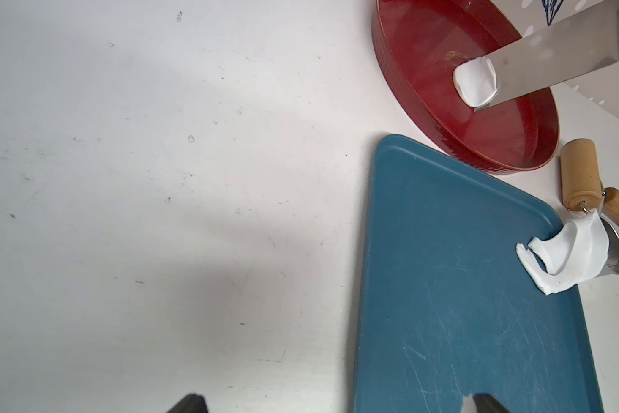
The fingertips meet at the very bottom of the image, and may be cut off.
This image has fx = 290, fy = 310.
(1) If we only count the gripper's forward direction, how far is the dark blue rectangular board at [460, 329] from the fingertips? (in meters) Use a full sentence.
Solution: The axial distance from the jaws to the dark blue rectangular board at [460, 329] is 0.123 m.
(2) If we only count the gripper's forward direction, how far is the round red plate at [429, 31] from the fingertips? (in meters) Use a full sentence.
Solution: The axial distance from the jaws to the round red plate at [429, 31] is 0.397 m.
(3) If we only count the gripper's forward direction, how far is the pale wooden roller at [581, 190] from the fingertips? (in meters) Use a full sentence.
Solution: The axial distance from the jaws to the pale wooden roller at [581, 190] is 0.293 m.
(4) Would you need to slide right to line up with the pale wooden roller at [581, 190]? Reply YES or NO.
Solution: YES
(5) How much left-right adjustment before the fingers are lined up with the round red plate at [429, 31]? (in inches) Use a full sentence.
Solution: The TCP must translate sideways to align with the round red plate at [429, 31], by 4.7 in right.
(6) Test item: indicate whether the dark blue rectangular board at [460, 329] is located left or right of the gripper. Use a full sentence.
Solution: To grasp the dark blue rectangular board at [460, 329], the jaws have to slide right.
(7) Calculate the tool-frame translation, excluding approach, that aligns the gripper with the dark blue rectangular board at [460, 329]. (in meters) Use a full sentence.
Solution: To line the gripper up with the dark blue rectangular board at [460, 329] in its own frame, it should move 0.101 m right and 0.082 m down.
